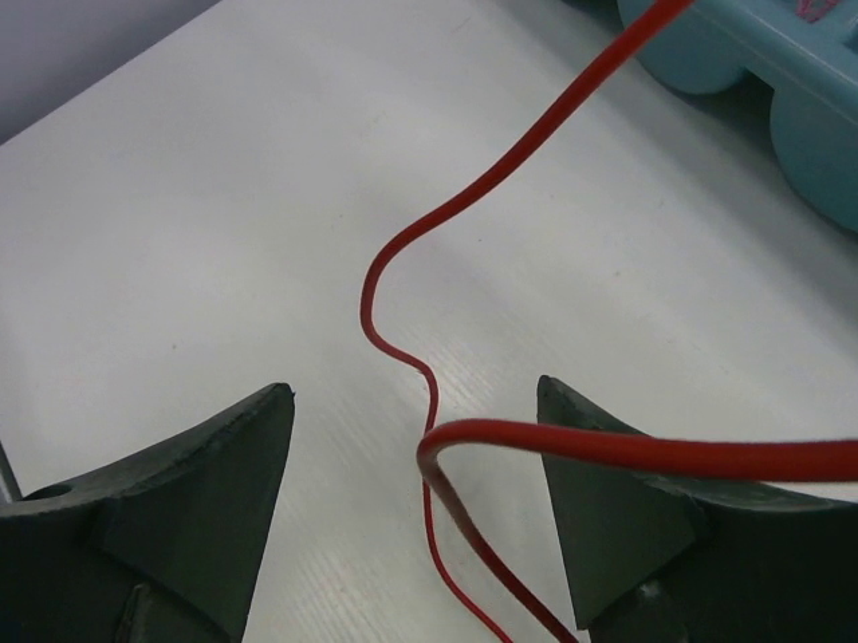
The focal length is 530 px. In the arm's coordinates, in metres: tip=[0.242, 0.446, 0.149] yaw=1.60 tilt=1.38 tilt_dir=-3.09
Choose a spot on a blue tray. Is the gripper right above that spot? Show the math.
Blue tray: at (721, 40)
Going straight down, the gripper lands at: (459, 482)
Gap right in the image ≈ 0.134 m
Gap up in the image ≈ 0.167 m
Image right, in the arm's axes = (cos(yaw), sin(yaw)) = (cos(1.60), sin(1.60)) = (-0.029, 1.000)
Image up, in the arm's axes = (-sin(yaw), cos(yaw)) = (-1.000, -0.029)
Move = gap right * image right + gap up * image up = 0.134 * (-0.029, 1.000) + 0.167 * (-1.000, -0.029) = (-0.171, 0.129) m
Target = tip + move = (0.242, 0.446) + (-0.171, 0.129) = (0.071, 0.575) m
Distance to move = sqrt((-0.171)^2 + 0.129^2) = 0.214 m
Lined up (within 0.02 m)? 0.214 >= 0.02, so no
